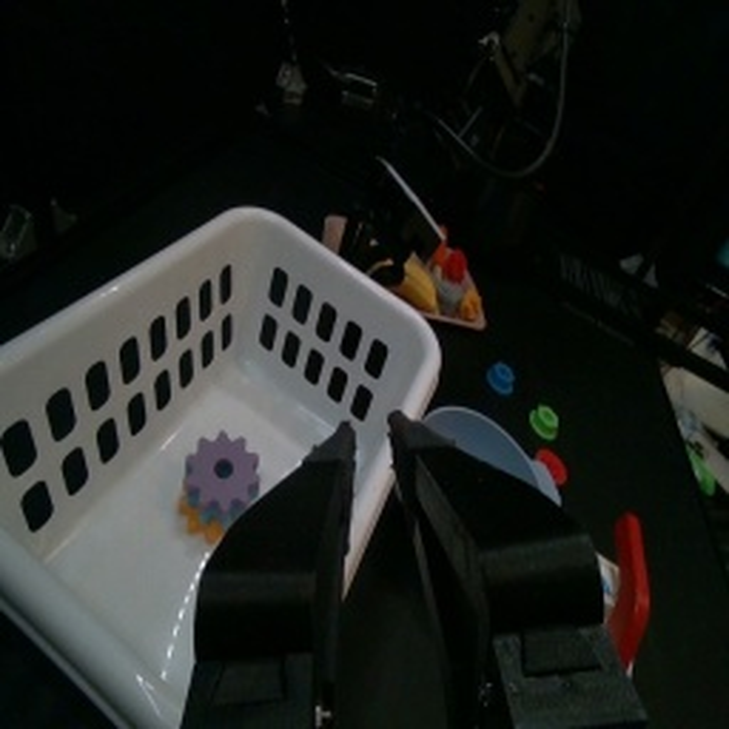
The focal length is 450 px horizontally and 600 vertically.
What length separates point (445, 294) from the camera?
0.588m

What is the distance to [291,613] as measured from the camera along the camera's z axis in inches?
2.43

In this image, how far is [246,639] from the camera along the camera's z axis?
0.062 metres

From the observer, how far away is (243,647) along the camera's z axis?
0.204 feet

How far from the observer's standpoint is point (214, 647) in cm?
6.2

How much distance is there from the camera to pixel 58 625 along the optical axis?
17.6 cm

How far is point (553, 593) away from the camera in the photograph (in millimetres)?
62
